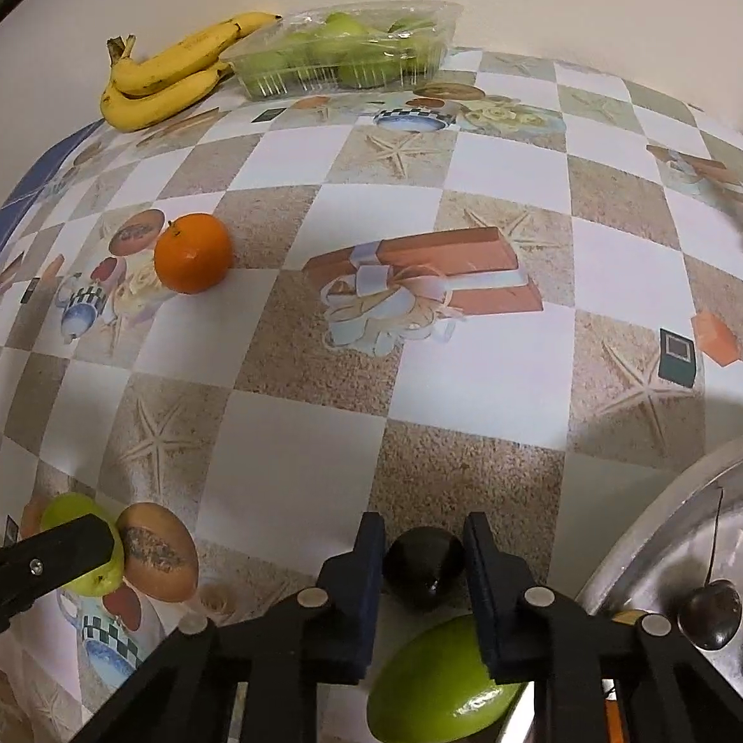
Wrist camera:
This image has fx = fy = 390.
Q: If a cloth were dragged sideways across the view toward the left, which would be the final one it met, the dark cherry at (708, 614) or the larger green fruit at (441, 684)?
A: the larger green fruit
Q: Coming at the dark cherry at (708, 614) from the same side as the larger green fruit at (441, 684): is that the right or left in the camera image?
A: left
